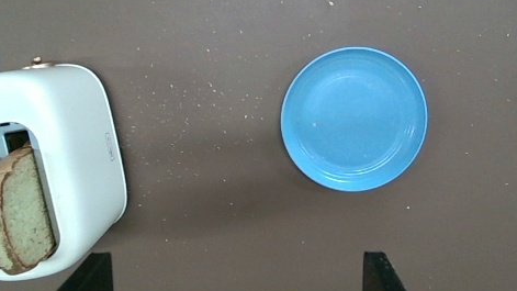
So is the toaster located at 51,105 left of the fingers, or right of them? left
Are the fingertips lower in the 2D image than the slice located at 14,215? yes
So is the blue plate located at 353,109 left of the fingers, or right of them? right
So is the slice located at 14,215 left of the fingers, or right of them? left
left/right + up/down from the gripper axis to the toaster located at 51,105 left: 21.2 centimetres / up: 3.2 centimetres
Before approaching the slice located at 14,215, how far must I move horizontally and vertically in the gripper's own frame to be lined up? left: 22.0 centimetres / down: 6.3 centimetres
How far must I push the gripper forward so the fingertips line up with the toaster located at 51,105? 27.6 centimetres
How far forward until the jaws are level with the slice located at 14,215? 21.7 centimetres
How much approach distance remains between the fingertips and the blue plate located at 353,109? 42.8 centimetres
